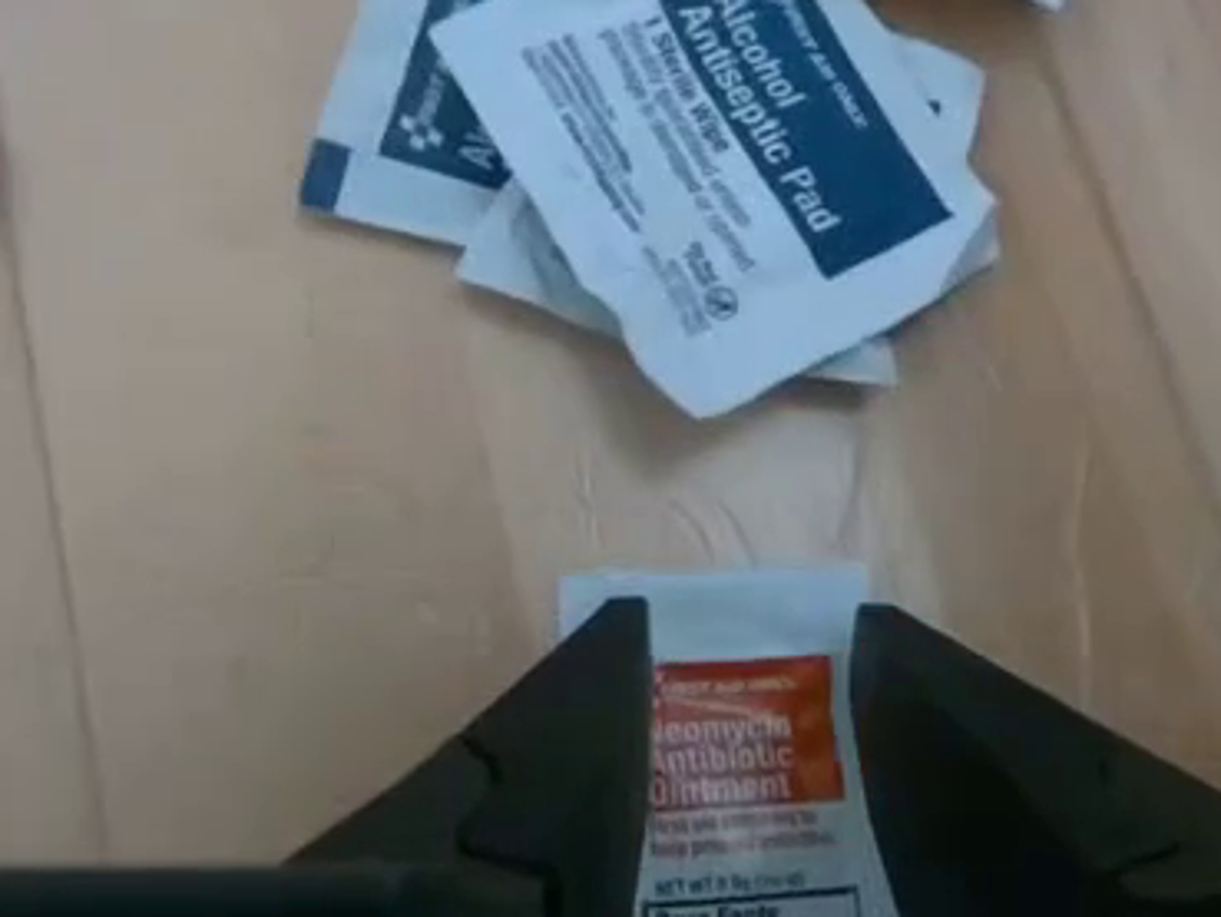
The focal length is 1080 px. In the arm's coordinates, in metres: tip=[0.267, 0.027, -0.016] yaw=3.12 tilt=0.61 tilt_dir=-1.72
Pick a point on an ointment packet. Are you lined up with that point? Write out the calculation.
Ointment packet: pixel (716, 772)
Going straight down, the gripper lands at: (749, 638)
Error right in the image ≈ -0.004 m
Error up in the image ≈ -0.013 m
Image right, in the arm's axes = (cos(yaw), sin(yaw)) = (cos(3.12), sin(3.12)) = (-1.000, 0.022)
Image up, in the arm's axes = (-sin(yaw), cos(yaw)) = (-0.022, -1.000)
Move = error right × image right + error up × image up = -0.004 × (-1.000, 0.022) + (-0.013) × (-0.022, -1.000) = (0.004, 0.013) m
Target = tip + move = (0.267, 0.027) + (0.004, 0.013) = (0.271, 0.040) m
Distance to move = √(0.004² + 0.013²) = 0.014 m
Lined up (within 0.02 m)? 0.014 < 0.02, so yes
